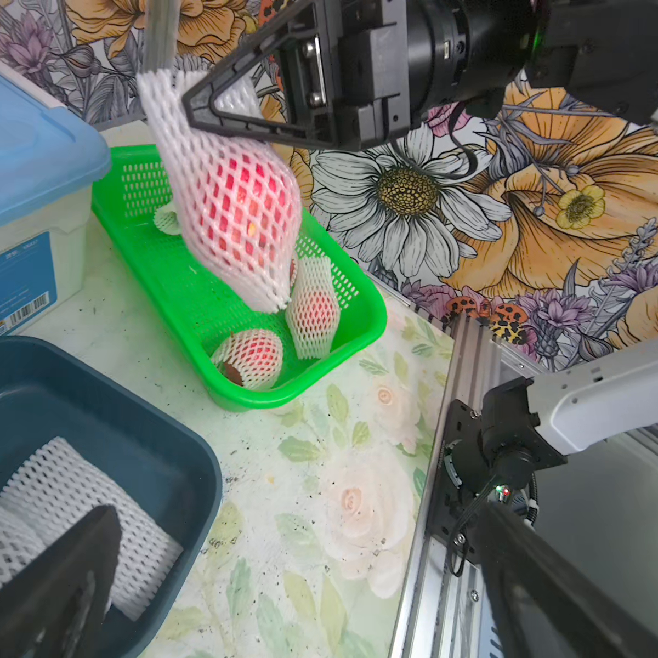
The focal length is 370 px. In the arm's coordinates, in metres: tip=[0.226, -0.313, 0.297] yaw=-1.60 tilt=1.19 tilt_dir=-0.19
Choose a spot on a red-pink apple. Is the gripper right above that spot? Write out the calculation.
Red-pink apple: pixel (243, 211)
Where the gripper would land: (175, 607)
Offset right in the image ~ -0.024 m (measured in the arm's xy plane; from this camera angle, the point appears right of the landing spot)
Offset up in the image ~ 0.150 m
Image right, in the arm's axes = (cos(yaw), sin(yaw)) = (cos(-1.60), sin(-1.60)) = (-0.029, -1.000)
Image up, in the arm's axes = (-sin(yaw), cos(yaw)) = (1.000, -0.029)
Move = offset right * image right + offset up * image up = -0.024 * (-0.029, -1.000) + 0.150 * (1.000, -0.029) = (0.151, 0.020) m
Goal = tip + move = (0.226, -0.313) + (0.151, 0.020) = (0.377, -0.293) m
Length of the move = sqrt(0.151**2 + 0.020**2) = 0.152 m
Lined up (within 0.02 m)? 0.152 >= 0.02, so no
